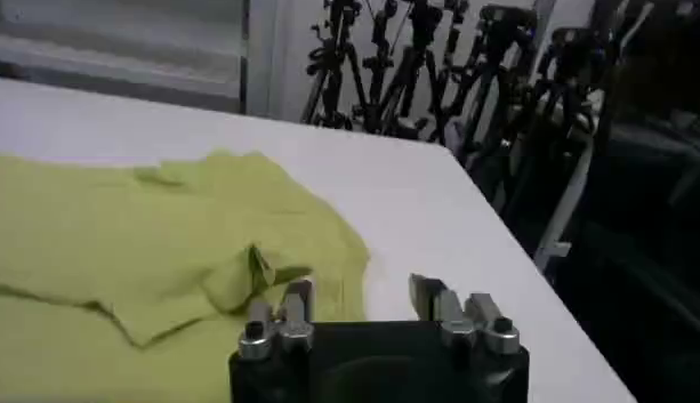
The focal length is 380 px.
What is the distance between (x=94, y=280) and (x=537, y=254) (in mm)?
1538

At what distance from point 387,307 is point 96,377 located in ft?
0.69

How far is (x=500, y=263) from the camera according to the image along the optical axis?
1.371 feet

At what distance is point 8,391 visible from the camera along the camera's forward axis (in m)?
0.21

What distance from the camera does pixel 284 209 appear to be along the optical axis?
431 millimetres

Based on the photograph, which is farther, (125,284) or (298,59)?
(298,59)

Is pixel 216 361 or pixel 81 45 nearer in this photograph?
pixel 216 361

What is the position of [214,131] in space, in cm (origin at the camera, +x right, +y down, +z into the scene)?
(-21.8, -11.1, 61.2)

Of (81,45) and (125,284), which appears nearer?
(125,284)

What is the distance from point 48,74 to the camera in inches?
54.68

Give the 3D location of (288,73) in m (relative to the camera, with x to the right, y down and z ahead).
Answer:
(-0.255, -0.528, 1.582)

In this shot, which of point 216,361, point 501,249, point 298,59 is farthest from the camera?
point 298,59

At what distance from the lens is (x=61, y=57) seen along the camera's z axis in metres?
1.06

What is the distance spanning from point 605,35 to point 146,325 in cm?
139.1

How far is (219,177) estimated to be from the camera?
0.47m

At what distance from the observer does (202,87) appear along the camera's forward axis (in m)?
1.09

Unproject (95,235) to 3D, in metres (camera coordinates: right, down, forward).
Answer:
(-0.228, 0.031, 0.340)

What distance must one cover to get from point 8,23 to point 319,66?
1056mm

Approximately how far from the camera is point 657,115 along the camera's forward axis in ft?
2.17

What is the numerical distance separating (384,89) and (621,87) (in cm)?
74.7

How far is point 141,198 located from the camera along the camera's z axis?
0.40 metres

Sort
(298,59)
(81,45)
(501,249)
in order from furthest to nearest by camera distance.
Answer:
(298,59)
(81,45)
(501,249)

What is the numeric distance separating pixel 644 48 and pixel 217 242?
154.6 cm
